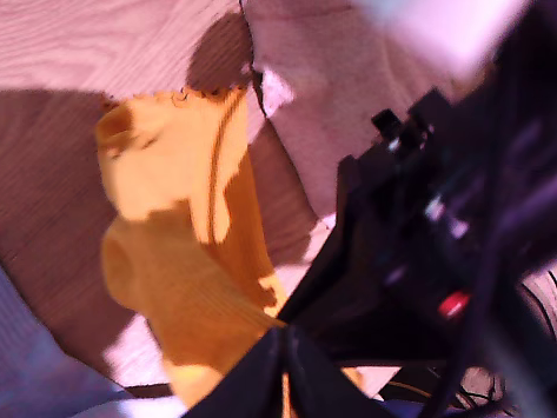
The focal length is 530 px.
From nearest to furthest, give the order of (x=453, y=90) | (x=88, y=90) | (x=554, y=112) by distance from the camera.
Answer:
(x=554, y=112), (x=88, y=90), (x=453, y=90)

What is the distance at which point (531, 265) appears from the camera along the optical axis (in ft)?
0.530

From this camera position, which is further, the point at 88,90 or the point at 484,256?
the point at 88,90

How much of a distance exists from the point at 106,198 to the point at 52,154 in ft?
0.128

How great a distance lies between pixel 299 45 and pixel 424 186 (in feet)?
0.678

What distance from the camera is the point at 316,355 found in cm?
11.3

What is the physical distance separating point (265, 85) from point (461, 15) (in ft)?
0.686

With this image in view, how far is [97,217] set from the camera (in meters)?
0.309

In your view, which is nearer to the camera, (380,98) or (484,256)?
(484,256)

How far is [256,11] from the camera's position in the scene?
13.87 inches

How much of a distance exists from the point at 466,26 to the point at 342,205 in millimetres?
82

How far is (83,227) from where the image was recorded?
12.04 inches

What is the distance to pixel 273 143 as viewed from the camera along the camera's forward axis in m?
0.349

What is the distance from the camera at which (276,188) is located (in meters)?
0.344

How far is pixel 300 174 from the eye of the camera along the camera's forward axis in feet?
1.135

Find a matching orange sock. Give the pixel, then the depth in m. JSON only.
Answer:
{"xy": [174, 163], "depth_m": 0.320}

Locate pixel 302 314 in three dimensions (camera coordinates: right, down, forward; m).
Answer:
(0.009, 0.040, 0.198)

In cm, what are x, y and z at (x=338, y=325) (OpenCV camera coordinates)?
(2.1, 4.2, 18.9)
